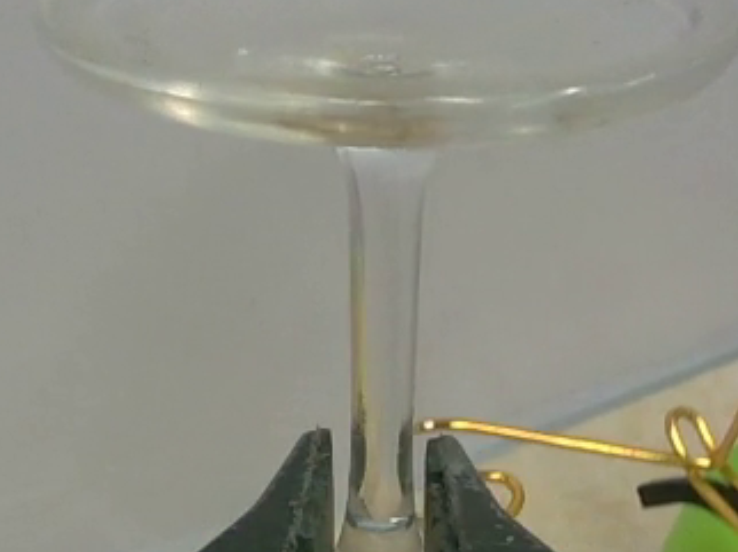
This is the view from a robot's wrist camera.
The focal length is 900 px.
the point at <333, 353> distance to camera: 59.4 centimetres
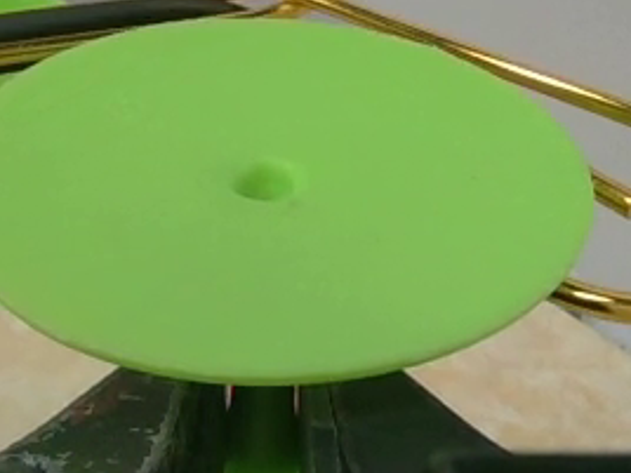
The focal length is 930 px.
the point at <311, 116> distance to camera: 12.1 centimetres
